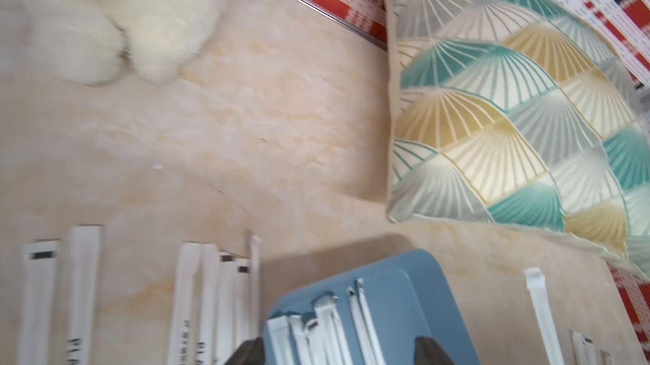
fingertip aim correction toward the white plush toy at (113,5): Left by 0.175 m and up by 0.114 m
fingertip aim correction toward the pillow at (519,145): Right by 0.170 m and up by 0.010 m
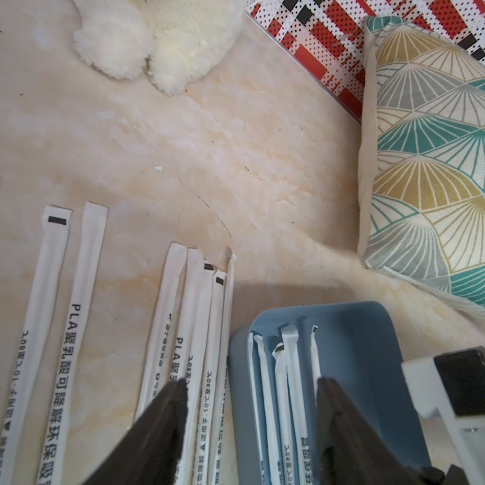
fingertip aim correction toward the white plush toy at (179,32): Left by 0.063 m and up by 0.133 m
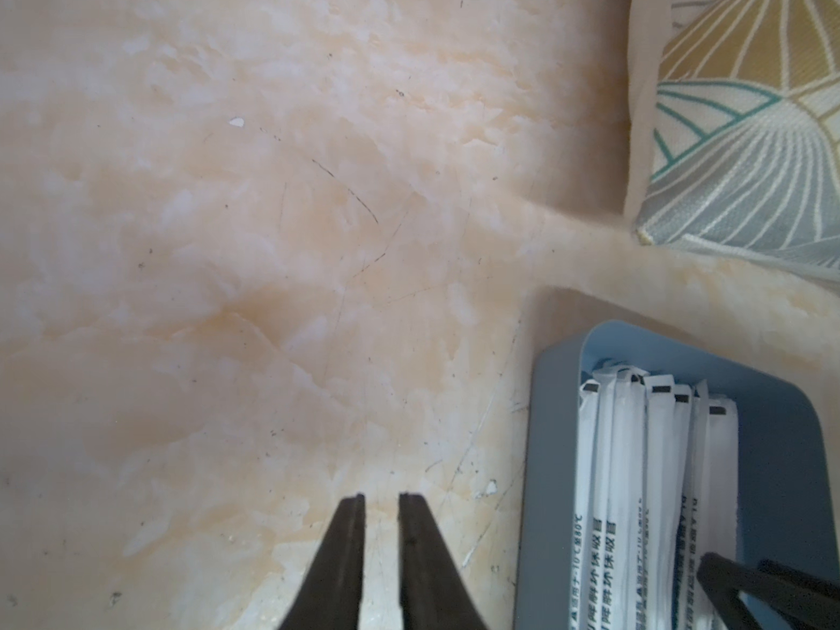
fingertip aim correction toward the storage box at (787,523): Right by 0.254 m and down by 0.124 m
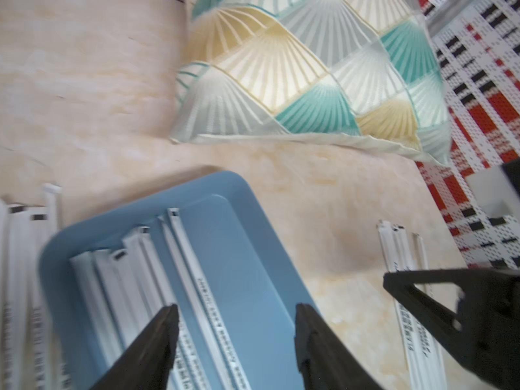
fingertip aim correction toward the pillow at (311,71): Right by 0.074 m and up by 0.091 m
